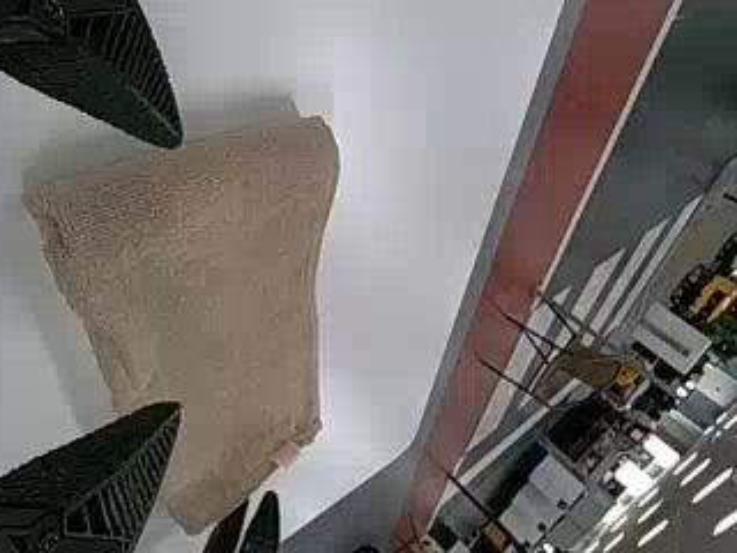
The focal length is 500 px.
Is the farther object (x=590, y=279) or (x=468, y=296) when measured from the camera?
(x=590, y=279)

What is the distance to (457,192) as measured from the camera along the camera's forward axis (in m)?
0.504

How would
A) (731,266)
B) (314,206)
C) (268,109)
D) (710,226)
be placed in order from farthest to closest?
(731,266) > (710,226) > (314,206) > (268,109)

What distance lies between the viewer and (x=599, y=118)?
260.3cm

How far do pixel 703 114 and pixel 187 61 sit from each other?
463.8 cm

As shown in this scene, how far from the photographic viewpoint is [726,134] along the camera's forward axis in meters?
4.775

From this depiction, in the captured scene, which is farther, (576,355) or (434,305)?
(576,355)

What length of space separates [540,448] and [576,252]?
5589mm

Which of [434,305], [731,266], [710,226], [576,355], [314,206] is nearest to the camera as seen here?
[314,206]

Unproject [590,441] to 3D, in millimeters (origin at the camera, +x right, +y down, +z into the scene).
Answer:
(3814, 2828, 8442)

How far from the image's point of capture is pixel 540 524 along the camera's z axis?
26.163 ft

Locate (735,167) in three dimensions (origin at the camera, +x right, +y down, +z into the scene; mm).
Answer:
(4294, -1281, 5670)

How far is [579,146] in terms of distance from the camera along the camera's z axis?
8.654 ft

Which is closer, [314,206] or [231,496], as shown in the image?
[314,206]

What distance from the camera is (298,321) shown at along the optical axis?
1.478ft

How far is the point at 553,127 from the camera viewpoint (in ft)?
7.666

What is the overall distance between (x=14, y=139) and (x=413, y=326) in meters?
0.462

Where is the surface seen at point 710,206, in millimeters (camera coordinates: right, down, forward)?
(4123, -848, 5864)

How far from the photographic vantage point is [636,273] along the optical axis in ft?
18.318

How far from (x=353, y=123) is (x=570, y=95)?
2.220 metres

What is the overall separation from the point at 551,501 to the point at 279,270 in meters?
8.940

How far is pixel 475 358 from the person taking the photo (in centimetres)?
363.5

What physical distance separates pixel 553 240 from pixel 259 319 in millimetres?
3127
